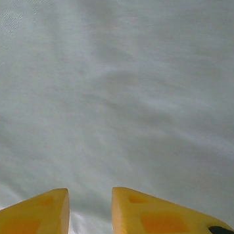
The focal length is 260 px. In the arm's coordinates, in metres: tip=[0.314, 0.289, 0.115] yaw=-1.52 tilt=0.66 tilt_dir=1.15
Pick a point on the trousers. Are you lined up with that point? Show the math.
Trousers: at (125, 64)
Going straight down, the gripper lands at: (164, 141)
Offset right in the image ≈ -0.028 m
Offset up in the image ≈ 0.048 m
Image right, in the arm's axes = (cos(yaw), sin(yaw)) = (cos(-1.52), sin(-1.52)) = (0.051, -0.999)
Image up, in the arm's axes = (-sin(yaw), cos(yaw)) = (0.999, 0.051)
Move = offset right × image right + offset up × image up = -0.028 × (0.051, -0.999) + 0.048 × (0.999, 0.051) = (0.047, 0.030) m
New position = tip + move = (0.314, 0.289) + (0.047, 0.030) = (0.361, 0.319) m
Distance to move = √(0.047² + 0.030²) = 0.056 m
Lined up (within 0.02 m)? 0.056 ≥ 0.02, so no
